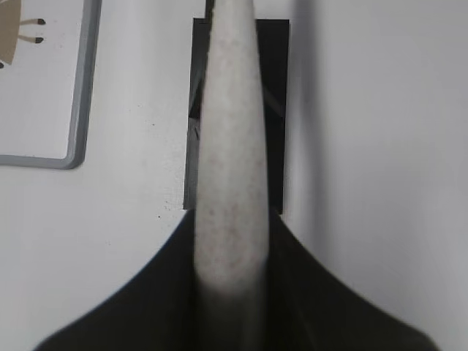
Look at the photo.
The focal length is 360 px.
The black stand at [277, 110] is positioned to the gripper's right.
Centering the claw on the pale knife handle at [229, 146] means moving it 0.0 inches left and 1.6 inches up.
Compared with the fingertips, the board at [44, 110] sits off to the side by 5.9 inches left.
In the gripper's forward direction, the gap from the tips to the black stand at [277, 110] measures 5.8 inches.
